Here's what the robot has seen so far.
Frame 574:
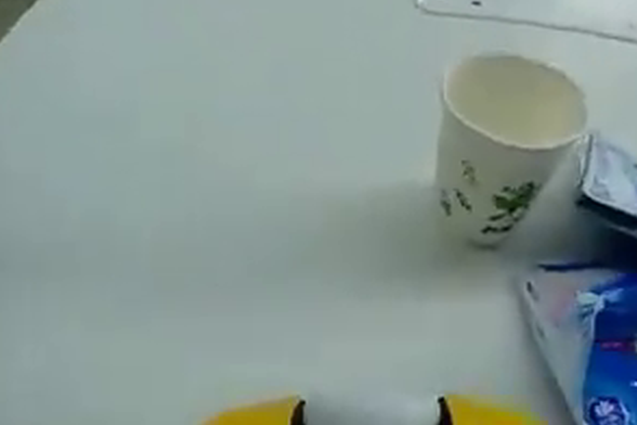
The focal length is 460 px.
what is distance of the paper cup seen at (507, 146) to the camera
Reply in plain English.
From where the picture was taken, the paper cup seen at (507, 146) is about 17.5 centimetres away.

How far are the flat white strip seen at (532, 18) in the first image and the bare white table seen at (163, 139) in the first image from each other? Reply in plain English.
The straight-line distance between the flat white strip seen at (532, 18) in the first image and the bare white table seen at (163, 139) in the first image is 36.2 centimetres.

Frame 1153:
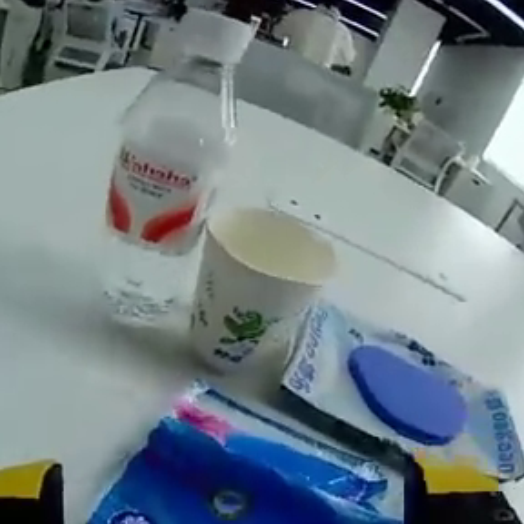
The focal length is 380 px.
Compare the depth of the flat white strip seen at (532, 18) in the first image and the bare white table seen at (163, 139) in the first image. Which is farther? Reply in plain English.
Out of the flat white strip seen at (532, 18) in the first image and the bare white table seen at (163, 139) in the first image, the one further from the camera is the flat white strip.

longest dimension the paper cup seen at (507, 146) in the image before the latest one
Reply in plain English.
Tip to tip, the paper cup seen at (507, 146) in the image before the latest one measures about 9.2 centimetres.

